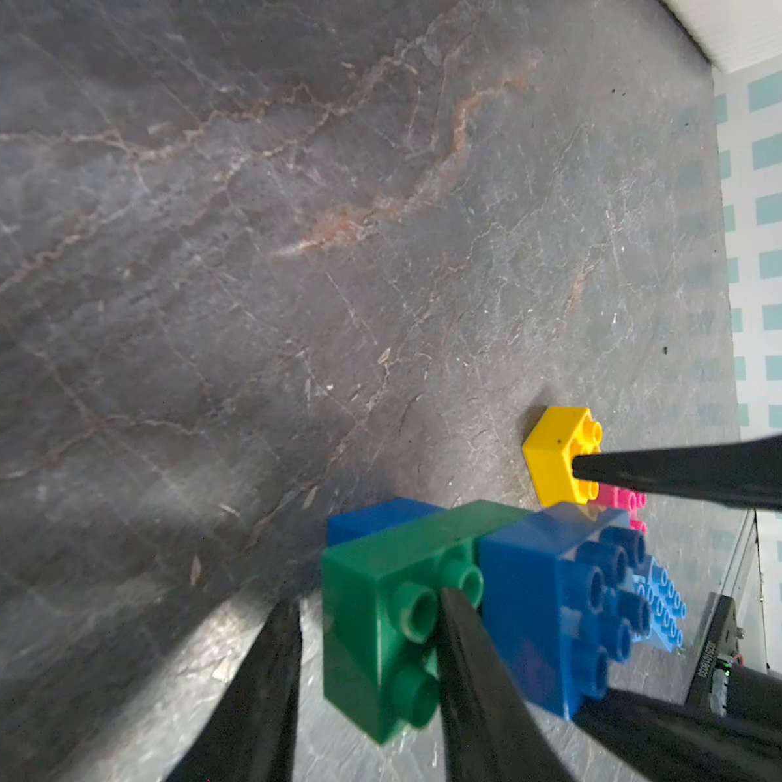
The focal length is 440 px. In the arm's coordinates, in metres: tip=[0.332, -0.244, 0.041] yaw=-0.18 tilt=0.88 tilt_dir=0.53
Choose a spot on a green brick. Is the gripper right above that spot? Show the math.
Green brick: at (380, 643)
Where the gripper would land: (361, 627)
Gap right in the image ≈ -0.003 m
Gap up in the image ≈ 0.002 m
Image right, in the arm's axes = (cos(yaw), sin(yaw)) = (cos(-0.18), sin(-0.18)) = (0.984, -0.179)
Image up, in the arm's axes = (-sin(yaw), cos(yaw)) = (0.179, 0.984)
Move = gap right × image right + gap up × image up = -0.003 × (0.984, -0.179) + 0.002 × (0.179, 0.984) = (-0.003, 0.003) m
New position = tip + move = (0.332, -0.244) + (-0.003, 0.003) = (0.329, -0.241) m
Length of the move = √((-0.003)² + 0.003²) = 0.004 m
Lined up (within 0.02 m)? 0.004 < 0.02, so yes
